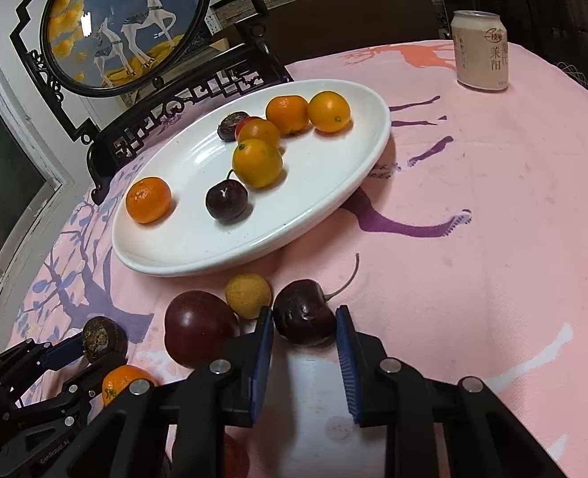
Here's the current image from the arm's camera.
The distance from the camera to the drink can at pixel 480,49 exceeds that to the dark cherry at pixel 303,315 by 2.5 inches.
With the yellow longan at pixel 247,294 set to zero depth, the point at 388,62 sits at 7.8 inches.
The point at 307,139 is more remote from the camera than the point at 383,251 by 3.6 inches.
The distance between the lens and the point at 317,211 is 5.1 inches.
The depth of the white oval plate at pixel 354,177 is 5.3 inches.
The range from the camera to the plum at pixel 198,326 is 4.6 inches.
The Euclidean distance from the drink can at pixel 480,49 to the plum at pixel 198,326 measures 13.0 inches.
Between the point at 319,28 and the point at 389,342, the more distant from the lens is the point at 319,28.
